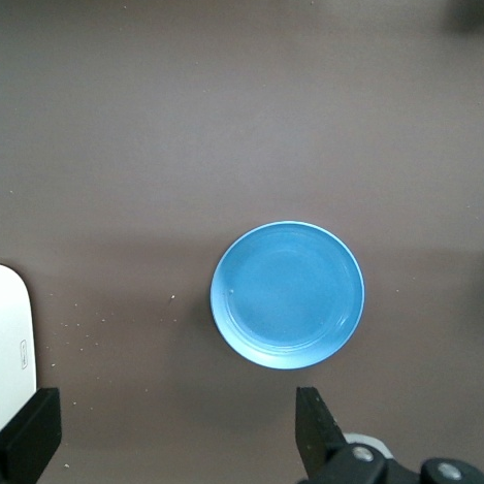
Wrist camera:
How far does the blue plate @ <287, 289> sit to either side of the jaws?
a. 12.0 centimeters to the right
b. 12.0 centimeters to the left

a

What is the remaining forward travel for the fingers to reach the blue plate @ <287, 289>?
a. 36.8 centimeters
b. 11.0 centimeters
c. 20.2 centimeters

a

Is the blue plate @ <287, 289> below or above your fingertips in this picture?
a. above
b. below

a

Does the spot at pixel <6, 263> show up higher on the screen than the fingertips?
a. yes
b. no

a

